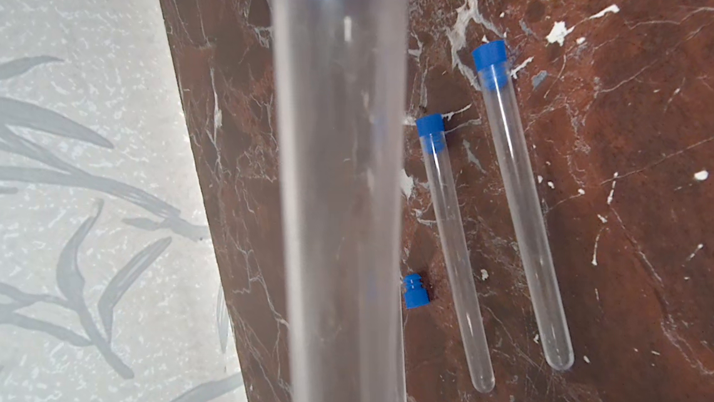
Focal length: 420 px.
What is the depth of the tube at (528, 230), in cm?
20.2
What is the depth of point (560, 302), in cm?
21.4
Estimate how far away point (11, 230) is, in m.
0.487
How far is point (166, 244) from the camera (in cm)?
58.1
